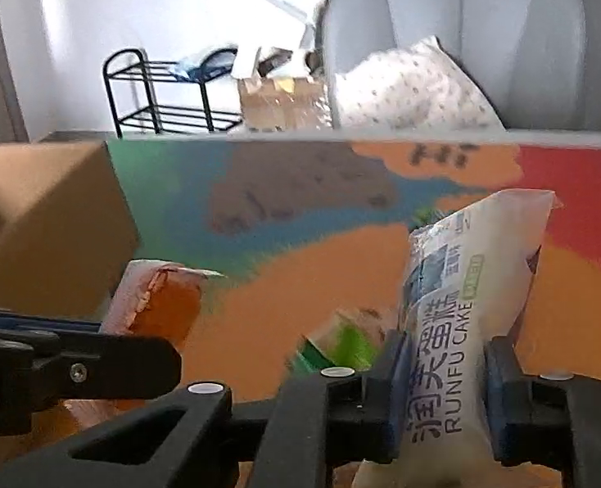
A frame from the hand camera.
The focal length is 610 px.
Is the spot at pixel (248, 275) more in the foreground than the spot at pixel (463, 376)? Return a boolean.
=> False
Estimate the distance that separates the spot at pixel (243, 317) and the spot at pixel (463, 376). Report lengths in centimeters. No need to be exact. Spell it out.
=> Twenty-five centimetres.
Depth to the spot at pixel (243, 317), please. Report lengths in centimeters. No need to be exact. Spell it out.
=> Thirty-seven centimetres.
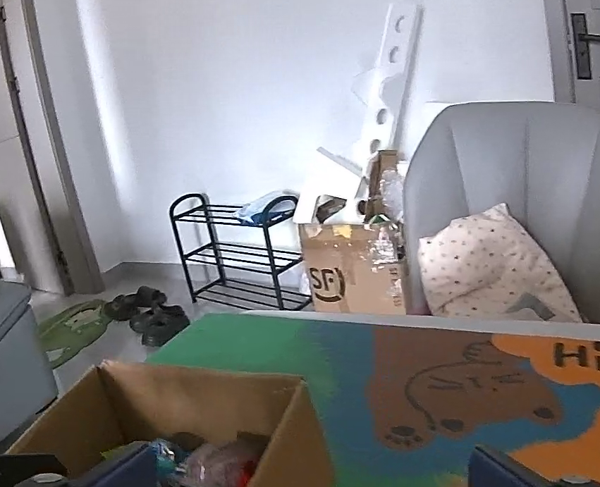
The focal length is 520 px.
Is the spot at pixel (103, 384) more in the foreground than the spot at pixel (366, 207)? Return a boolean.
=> True
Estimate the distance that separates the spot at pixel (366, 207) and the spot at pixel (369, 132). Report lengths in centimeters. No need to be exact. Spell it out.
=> Twenty-eight centimetres.
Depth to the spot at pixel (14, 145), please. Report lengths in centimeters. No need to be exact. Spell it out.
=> Two hundred seventy-two centimetres.
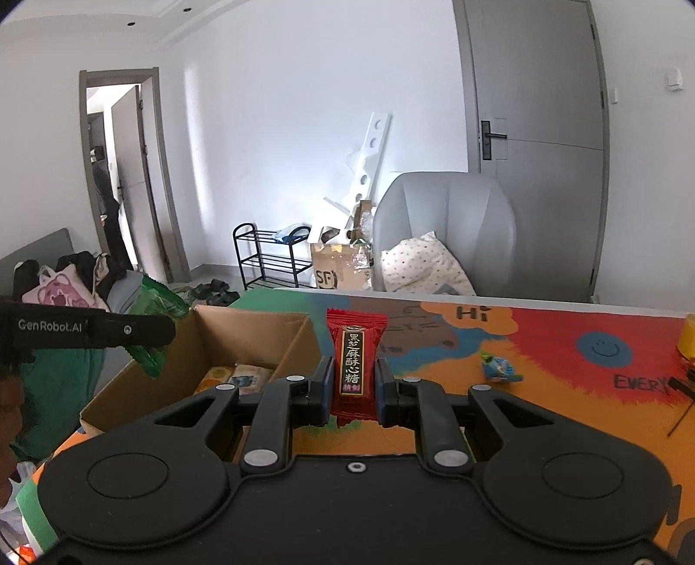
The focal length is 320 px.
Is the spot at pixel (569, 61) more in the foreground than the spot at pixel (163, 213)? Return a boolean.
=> True
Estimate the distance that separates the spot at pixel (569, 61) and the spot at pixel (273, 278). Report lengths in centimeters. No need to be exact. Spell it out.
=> Two hundred fifty-seven centimetres.
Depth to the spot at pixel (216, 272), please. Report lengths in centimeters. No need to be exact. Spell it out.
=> Two hundred seventy-five centimetres.
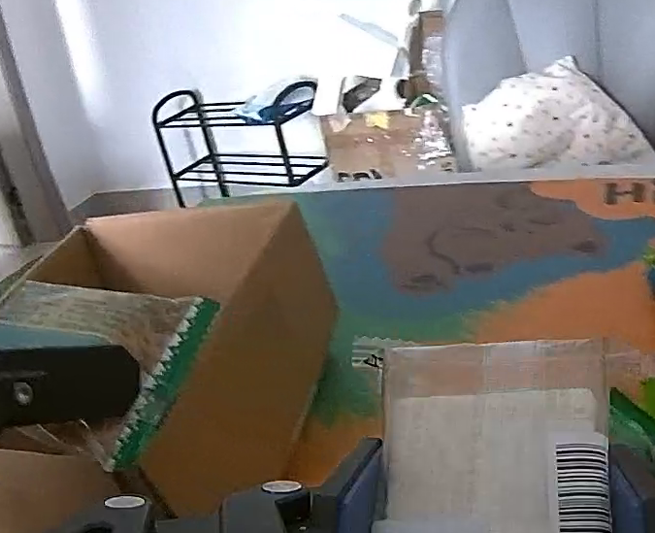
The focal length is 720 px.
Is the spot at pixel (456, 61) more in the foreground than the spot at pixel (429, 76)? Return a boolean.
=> True
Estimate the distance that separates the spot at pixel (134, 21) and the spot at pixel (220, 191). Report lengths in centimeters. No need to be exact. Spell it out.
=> Seventy-four centimetres.
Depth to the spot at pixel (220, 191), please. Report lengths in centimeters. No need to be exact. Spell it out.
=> Two hundred seventy-six centimetres.
